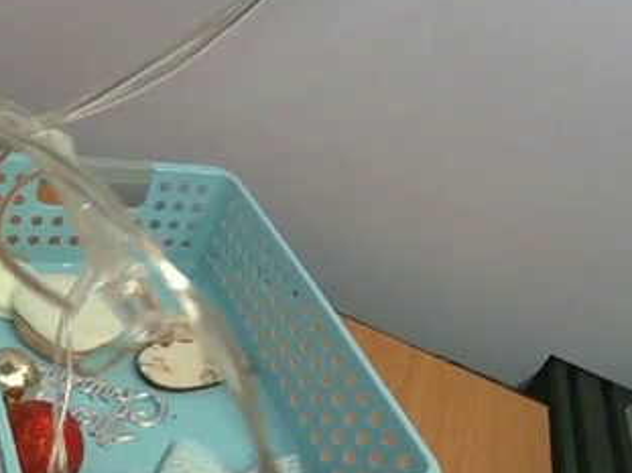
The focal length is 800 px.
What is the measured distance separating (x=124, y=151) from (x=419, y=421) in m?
0.345

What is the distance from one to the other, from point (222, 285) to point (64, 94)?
25.2 cm

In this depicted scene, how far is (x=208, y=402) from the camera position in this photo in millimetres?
493

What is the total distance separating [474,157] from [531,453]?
22.5 centimetres

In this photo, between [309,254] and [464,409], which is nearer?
[464,409]

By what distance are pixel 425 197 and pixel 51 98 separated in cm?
33.8

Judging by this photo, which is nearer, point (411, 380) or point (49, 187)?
point (49, 187)

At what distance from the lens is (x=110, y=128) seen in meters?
0.695

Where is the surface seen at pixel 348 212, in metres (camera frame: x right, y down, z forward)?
(0.025, -0.020, 0.684)

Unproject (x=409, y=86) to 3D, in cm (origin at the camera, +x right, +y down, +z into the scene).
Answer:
(6.9, -11.5, 63.1)

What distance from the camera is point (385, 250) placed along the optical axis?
692mm

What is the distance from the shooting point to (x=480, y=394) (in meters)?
0.621

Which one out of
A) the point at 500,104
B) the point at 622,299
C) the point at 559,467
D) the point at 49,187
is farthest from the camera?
the point at 622,299

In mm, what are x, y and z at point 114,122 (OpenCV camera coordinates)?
(-179, -101, 692)

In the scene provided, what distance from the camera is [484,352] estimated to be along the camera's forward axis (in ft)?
2.339

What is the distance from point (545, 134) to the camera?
2.057ft

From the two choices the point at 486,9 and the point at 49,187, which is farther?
the point at 486,9

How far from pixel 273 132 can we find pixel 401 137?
0.340 ft

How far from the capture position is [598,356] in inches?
27.35

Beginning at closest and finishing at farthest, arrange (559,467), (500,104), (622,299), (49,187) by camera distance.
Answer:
(49,187)
(559,467)
(500,104)
(622,299)

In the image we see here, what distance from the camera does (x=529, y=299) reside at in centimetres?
68.5

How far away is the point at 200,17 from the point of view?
63.9cm

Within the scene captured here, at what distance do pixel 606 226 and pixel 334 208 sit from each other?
0.684 feet
